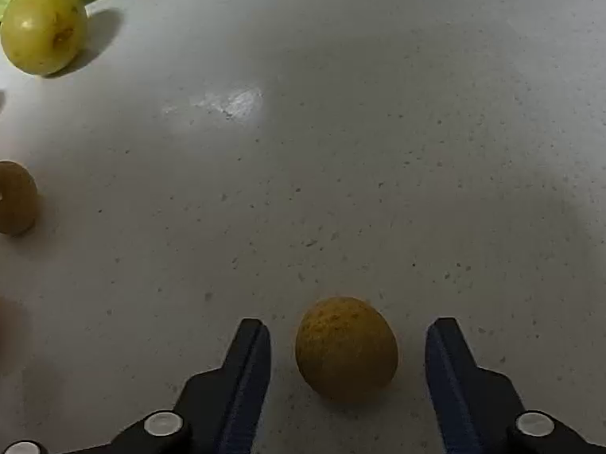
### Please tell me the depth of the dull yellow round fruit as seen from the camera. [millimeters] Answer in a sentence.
It's roughly 111 mm from the lens.

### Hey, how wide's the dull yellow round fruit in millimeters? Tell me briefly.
About 27 mm, judging by the image.

